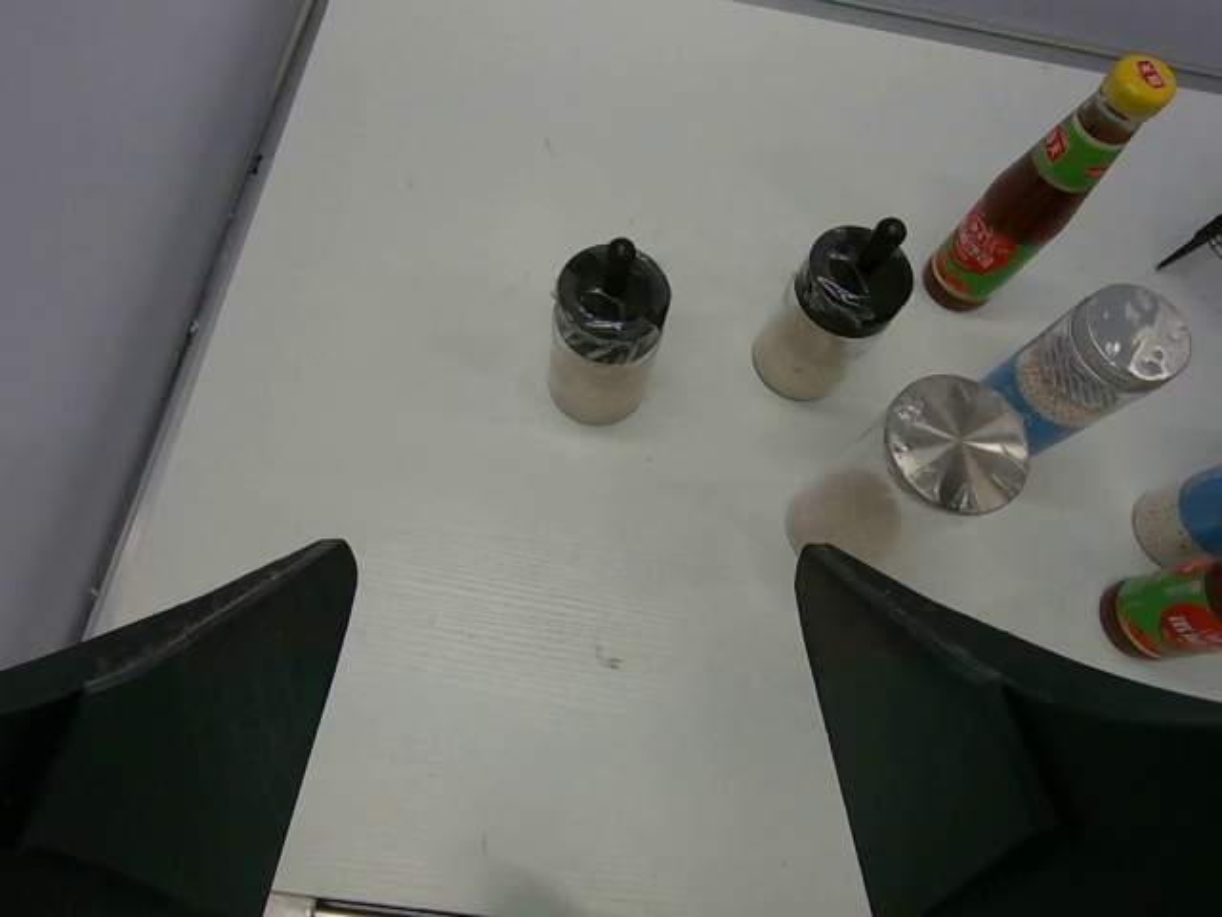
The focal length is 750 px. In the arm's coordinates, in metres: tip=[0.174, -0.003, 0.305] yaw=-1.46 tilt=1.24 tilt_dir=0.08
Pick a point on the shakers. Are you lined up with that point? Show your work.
Shakers: pixel (611, 335)
Where the gripper would land if lowered straight down: (541, 680)
Offset right in the picture ≈ 0.027 m
Offset up in the picture ≈ 0.162 m
Picture right, in the arm's axes = (cos(yaw), sin(yaw)) = (cos(-1.46), sin(-1.46)) = (0.111, -0.994)
Picture up, in the arm's axes = (-sin(yaw), cos(yaw)) = (0.994, 0.111)
Move = offset right × picture right + offset up × picture up = 0.027 × (0.111, -0.994) + 0.162 × (0.994, 0.111) = (0.164, -0.009) m
Goal = tip + move = (0.174, -0.003) + (0.164, -0.009) = (0.338, -0.012) m
Length of the move = √(0.164² + (-0.009)²) = 0.164 m
Lined up (within 0.02 m)? 0.164 ≥ 0.02, so no
